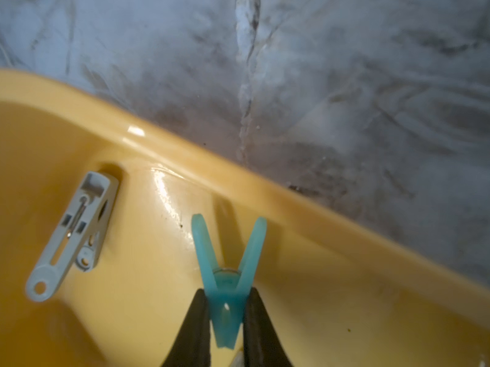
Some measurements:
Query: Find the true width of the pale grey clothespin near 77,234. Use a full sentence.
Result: A gripper closing on the pale grey clothespin near 77,234 needs an opening of about 0.026 m.
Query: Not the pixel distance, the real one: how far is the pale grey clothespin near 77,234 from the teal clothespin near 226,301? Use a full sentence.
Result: In the real scene, the pale grey clothespin near 77,234 and the teal clothespin near 226,301 are separated by 0.072 m, point to point.
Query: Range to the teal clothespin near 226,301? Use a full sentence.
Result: The estimated depth of the teal clothespin near 226,301 from the camera is 0.082 m.
